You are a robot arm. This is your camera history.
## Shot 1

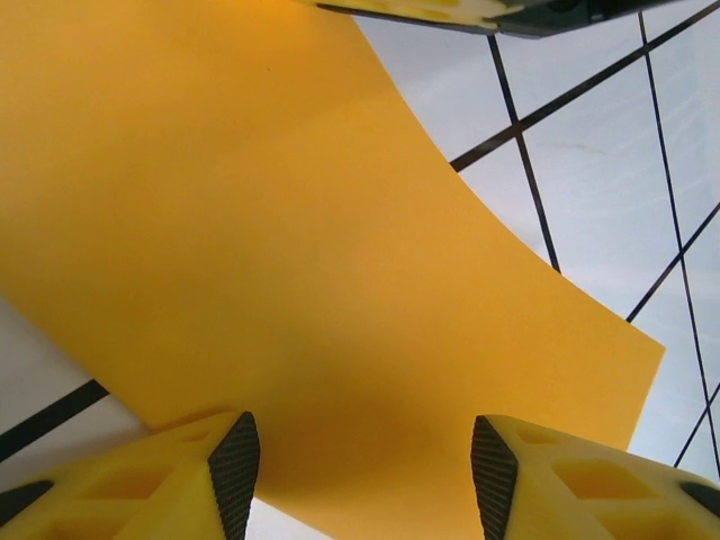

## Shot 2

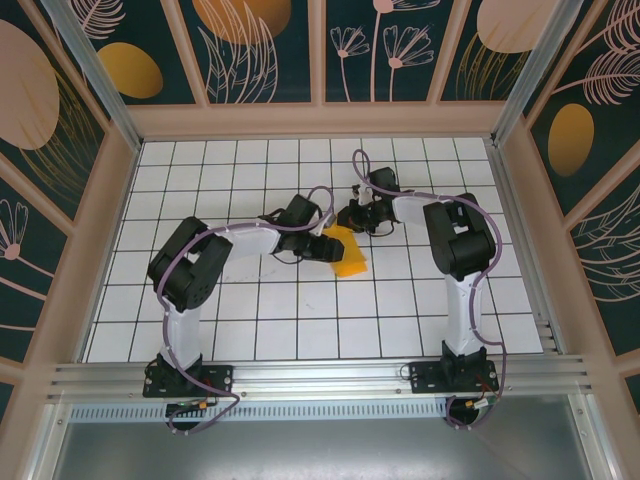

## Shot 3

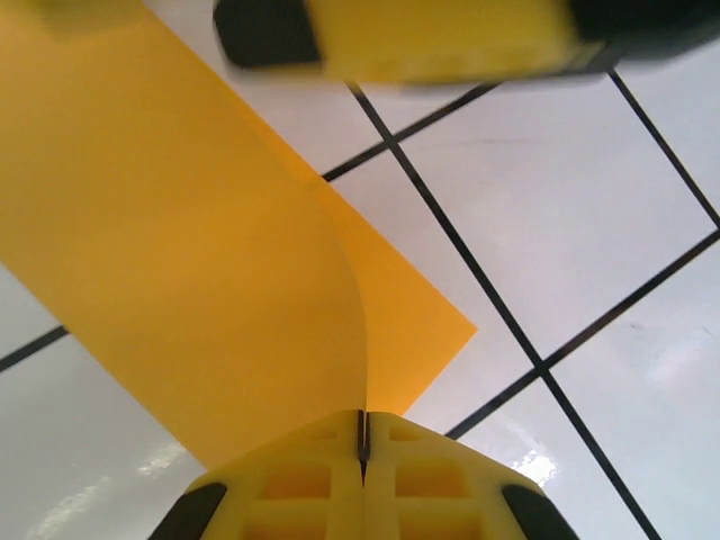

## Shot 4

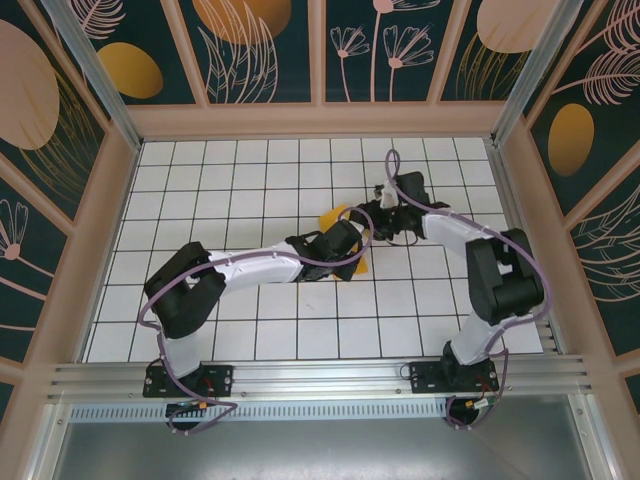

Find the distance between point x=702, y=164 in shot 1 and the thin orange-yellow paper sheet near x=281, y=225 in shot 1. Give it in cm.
24.3 cm

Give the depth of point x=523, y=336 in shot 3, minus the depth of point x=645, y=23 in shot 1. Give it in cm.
-2.5 cm

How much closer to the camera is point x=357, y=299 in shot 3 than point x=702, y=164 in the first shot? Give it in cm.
7.5 cm

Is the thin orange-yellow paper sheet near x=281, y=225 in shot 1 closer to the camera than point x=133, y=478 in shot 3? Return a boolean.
true

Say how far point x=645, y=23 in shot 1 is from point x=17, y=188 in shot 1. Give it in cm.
23.1 cm

